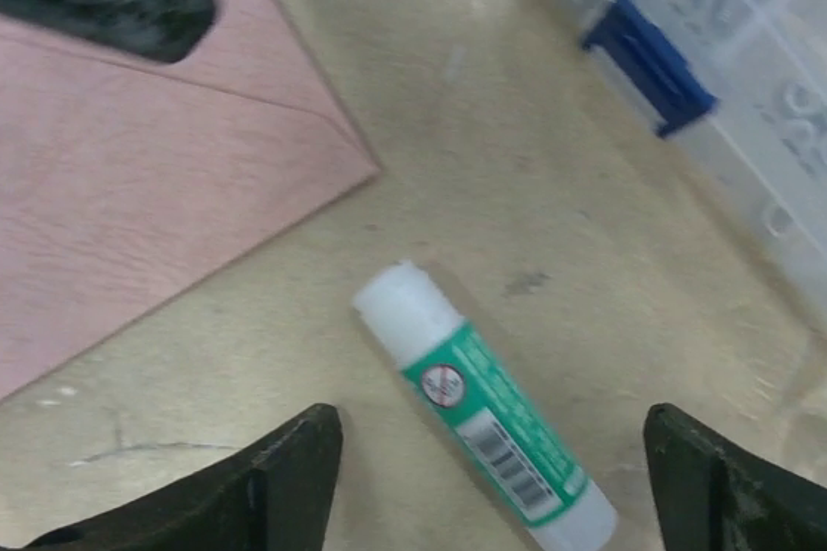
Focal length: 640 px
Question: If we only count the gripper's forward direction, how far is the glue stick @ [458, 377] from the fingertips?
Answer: 0.7 centimetres

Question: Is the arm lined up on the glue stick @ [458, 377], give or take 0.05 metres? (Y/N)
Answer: Y

